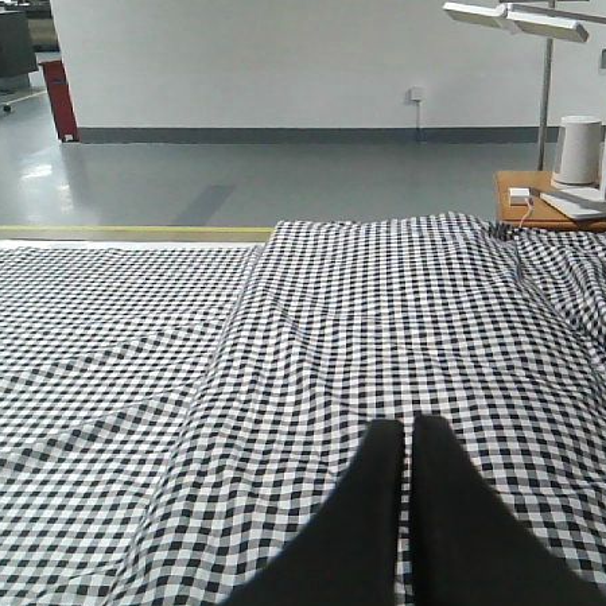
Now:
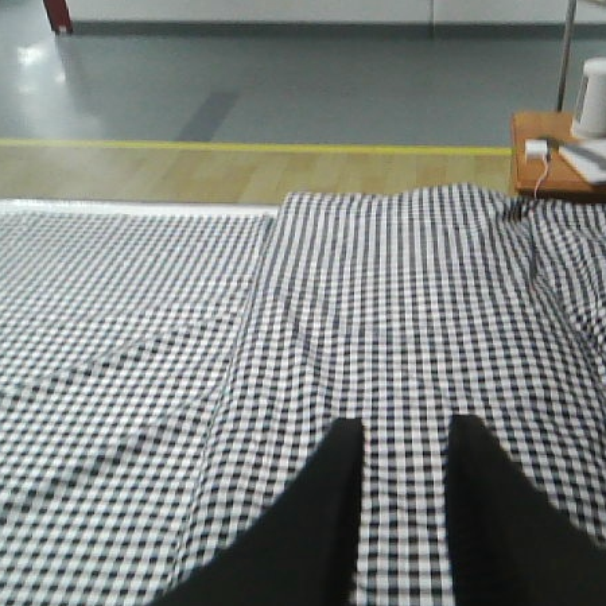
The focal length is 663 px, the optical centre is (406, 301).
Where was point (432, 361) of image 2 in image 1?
[422, 335]
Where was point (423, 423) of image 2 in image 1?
[412, 379]
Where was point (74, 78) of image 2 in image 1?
[76, 176]
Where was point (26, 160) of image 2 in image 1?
hidden
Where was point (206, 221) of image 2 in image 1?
[197, 253]
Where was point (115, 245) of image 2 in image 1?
[105, 272]
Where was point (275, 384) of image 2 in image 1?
[261, 357]
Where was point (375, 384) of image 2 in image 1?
[363, 354]
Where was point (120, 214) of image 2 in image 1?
[112, 249]
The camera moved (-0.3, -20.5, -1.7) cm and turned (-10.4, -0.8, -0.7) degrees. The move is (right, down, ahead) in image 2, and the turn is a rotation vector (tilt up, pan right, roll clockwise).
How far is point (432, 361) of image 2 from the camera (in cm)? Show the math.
Same point in image 1: (422, 335)
Lens distortion: small
Corrected for the turn = (422, 335) rotated by (10.4, 0.8, 0.7) degrees = (432, 214)
Disparity in y = 214 - 361 = -147 px
Pixels from centre = 214 - 301 = -87 px
Depth = (focal length * move down - pixels from centre * move ahead) / disparity = (663 * (-20.5) - (-87) * (-1.7)) / (-147) = (-13591.5 - 147.9) / (-147) = -13739.4 / (-147) = 93.5 cm
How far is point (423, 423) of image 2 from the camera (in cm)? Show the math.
Same point in image 1: (412, 379)
Lens distortion: small
Corrected for the turn = (412, 379) rotated by (10.4, 0.8, 0.7) degrees = (421, 258)
Disparity in y = 258 - 423 = -165 px
Pixels from centre = 258 - 301 = -43 px
Depth = (focal length * move down - pixels from centre * move ahead) / disparity = (663 * (-20.5) - (-43) * (-1.7)) / (-165) = (-13591.5 - 73.1) / (-165) = -13664.6 / (-165) = 82.8 cm
